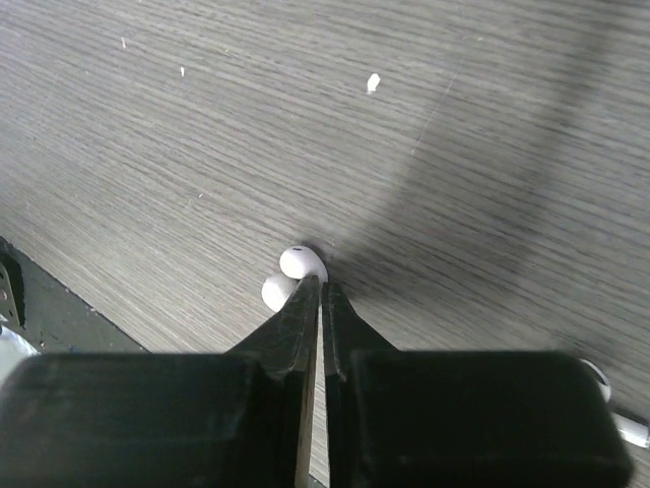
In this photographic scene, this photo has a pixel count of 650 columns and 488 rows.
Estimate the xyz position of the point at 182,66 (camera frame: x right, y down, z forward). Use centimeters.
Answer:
(-5.5, -6.8, 15.1)

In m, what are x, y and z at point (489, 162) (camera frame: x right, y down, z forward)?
(0.044, -0.022, 0.108)

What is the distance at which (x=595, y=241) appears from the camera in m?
0.10

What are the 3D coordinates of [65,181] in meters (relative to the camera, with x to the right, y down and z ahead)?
(-0.149, -0.035, 0.225)

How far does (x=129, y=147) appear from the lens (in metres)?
0.18

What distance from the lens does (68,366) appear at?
0.03 m

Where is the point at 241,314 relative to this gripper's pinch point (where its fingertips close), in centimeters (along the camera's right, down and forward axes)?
(-3.7, 1.5, 3.6)

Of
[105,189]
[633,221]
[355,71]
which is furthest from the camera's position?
[105,189]

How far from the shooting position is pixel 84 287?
0.853 ft

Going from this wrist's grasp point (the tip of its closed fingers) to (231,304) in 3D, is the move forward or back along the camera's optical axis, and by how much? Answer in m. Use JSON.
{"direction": "forward", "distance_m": 0.038}

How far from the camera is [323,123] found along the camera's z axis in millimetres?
129

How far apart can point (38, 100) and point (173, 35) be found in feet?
0.37

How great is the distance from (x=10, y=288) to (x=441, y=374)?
375mm

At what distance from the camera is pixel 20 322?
32.9cm

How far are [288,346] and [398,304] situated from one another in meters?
0.06

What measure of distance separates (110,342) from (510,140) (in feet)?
0.89

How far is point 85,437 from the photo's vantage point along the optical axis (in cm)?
3.0

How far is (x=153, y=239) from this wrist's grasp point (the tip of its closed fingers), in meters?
0.10

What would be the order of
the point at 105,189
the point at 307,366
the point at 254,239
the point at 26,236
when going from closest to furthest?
the point at 307,366 < the point at 254,239 < the point at 105,189 < the point at 26,236

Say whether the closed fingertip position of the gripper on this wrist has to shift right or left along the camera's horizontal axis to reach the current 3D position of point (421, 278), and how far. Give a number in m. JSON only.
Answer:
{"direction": "right", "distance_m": 0.034}

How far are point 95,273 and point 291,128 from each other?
18.1 cm

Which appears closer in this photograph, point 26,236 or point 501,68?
point 501,68

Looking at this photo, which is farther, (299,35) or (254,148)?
(254,148)

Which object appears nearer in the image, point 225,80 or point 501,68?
point 501,68

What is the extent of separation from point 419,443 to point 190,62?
0.511 feet

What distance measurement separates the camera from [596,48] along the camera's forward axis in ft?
0.29

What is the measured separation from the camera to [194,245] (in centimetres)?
18.5
